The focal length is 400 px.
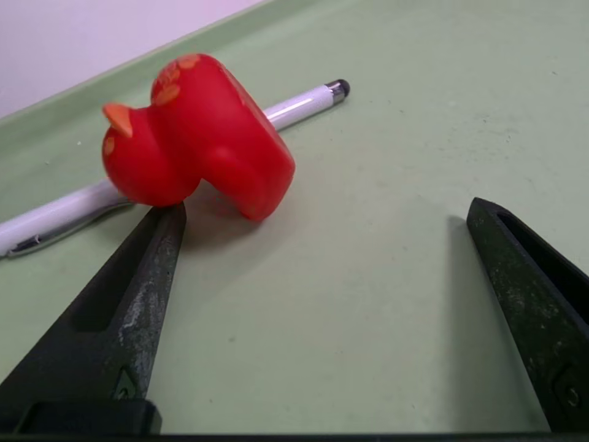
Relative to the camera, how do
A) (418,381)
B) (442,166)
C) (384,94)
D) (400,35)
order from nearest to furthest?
(418,381)
(442,166)
(384,94)
(400,35)

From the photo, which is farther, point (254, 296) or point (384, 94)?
point (384, 94)

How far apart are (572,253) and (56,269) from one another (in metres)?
0.163

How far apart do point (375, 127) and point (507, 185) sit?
52 mm

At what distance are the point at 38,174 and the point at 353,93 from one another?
131 millimetres

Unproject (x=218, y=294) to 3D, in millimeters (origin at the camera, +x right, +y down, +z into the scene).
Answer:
(-23, 22, 119)

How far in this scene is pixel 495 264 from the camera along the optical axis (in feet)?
0.350

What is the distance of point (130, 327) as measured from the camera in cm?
7.9

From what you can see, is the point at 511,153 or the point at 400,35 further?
the point at 400,35

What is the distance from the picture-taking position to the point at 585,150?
0.142 metres

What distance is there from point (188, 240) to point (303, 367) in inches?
2.21

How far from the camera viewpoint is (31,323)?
11.7 cm

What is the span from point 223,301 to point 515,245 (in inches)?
3.17

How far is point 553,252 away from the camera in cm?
9.3

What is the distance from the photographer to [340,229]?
130 millimetres

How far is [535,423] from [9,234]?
158 mm

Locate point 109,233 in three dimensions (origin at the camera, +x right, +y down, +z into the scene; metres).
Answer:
(-0.063, 0.004, 0.135)

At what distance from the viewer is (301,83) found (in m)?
0.175

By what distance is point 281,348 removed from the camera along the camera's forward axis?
0.357ft

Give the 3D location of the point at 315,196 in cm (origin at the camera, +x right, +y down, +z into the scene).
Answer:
(0.7, -0.9, 13.8)

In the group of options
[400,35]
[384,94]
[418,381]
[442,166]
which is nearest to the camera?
[418,381]

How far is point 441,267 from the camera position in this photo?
11.9 centimetres
